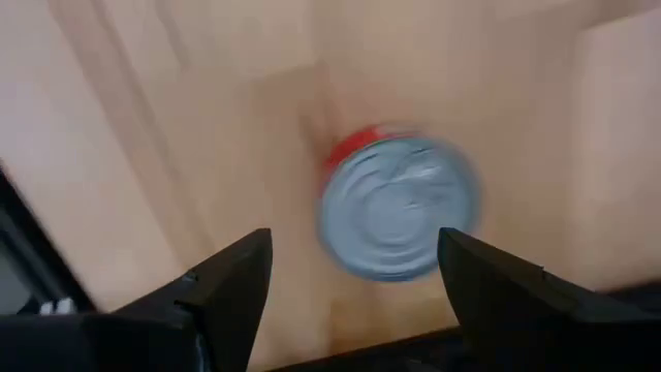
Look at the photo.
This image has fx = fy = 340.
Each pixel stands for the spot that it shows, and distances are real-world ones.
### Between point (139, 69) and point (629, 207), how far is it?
31.5 cm

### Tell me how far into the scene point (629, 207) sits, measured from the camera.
22.1 cm

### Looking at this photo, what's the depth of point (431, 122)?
19.6 cm

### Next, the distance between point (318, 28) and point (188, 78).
7.5 cm

